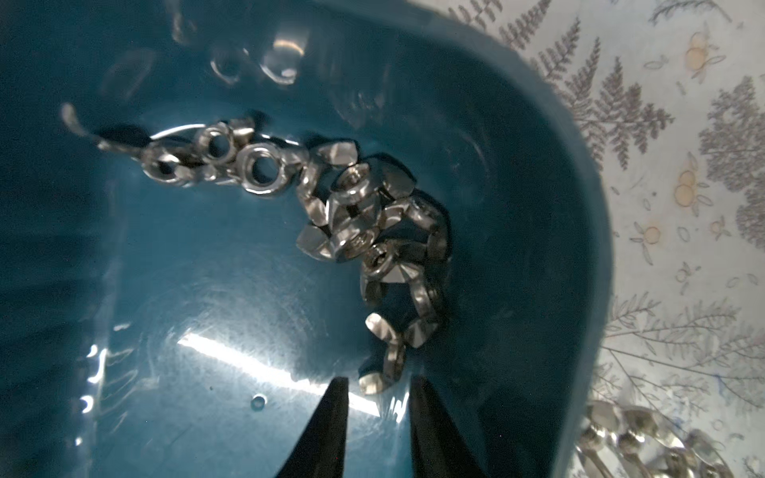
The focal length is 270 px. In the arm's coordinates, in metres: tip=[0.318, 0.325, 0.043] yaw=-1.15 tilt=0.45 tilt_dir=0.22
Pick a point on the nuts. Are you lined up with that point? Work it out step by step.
Nuts: pixel (360, 232)
Where the gripper would land: (375, 362)
Offset right in the picture ≈ -0.006 m
Offset up in the picture ≈ 0.053 m
Picture right, in the arm's axes = (cos(yaw), sin(yaw)) = (cos(-1.15), sin(-1.15)) = (0.408, -0.913)
Picture up, in the arm's axes = (-sin(yaw), cos(yaw)) = (0.913, 0.408)
Move = offset right × picture right + offset up × picture up = -0.006 × (0.408, -0.913) + 0.053 × (0.913, 0.408) = (0.046, 0.027) m
Target = tip + move = (0.318, 0.325) + (0.046, 0.027) = (0.364, 0.352) m
Length of the move = √(0.046² + 0.027²) = 0.053 m
Lined up (within 0.02 m)? 0.053 ≥ 0.02, so no
